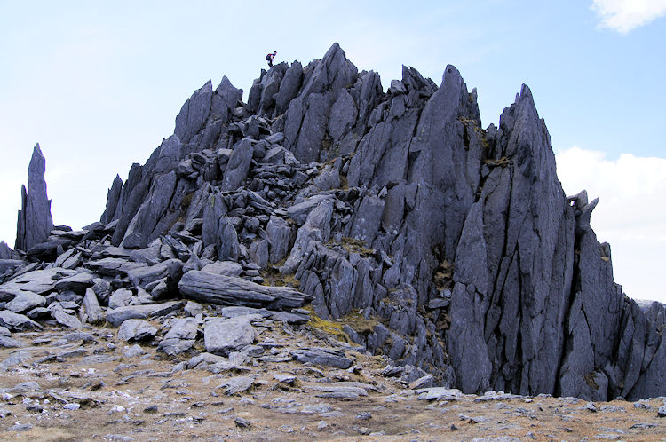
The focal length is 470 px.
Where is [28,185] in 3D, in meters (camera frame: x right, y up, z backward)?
(-30.35, 3.50, -47.19)

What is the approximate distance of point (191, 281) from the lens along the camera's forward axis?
2914 cm

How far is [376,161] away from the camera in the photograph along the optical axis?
46.6m

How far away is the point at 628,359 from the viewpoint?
161 feet

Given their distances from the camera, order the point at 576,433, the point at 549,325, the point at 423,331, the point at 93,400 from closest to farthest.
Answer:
the point at 576,433 → the point at 93,400 → the point at 423,331 → the point at 549,325

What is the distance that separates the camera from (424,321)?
38.5 metres

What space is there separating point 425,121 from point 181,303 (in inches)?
1209

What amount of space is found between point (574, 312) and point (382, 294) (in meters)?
23.0

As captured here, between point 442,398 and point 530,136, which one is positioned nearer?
point 442,398

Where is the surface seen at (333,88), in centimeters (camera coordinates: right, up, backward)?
(5, 1555, -5538)

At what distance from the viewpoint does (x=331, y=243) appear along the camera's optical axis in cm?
3797

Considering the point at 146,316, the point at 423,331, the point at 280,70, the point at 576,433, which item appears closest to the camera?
the point at 576,433

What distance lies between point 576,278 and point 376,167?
77.7ft

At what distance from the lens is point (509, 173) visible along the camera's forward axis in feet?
154

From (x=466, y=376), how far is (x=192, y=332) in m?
24.4

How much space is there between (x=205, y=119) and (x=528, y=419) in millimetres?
50921

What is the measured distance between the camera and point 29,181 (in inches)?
1864

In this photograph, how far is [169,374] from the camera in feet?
65.0

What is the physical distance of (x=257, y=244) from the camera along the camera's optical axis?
119 ft

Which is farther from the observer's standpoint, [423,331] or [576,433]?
[423,331]

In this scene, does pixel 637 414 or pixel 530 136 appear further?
pixel 530 136

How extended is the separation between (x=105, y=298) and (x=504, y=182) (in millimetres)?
36544

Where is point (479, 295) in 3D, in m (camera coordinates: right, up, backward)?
(13.20, -6.70, -42.72)
